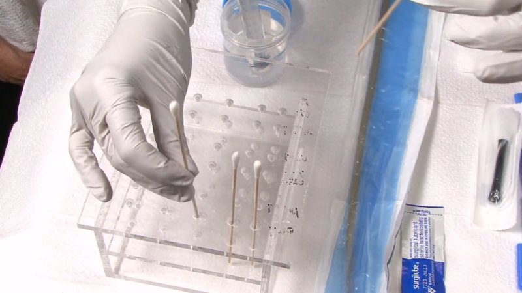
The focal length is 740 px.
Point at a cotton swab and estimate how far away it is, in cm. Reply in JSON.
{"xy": [178, 127], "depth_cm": 82.0}
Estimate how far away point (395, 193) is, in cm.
104.4
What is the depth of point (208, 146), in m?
1.044
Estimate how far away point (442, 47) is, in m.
1.176
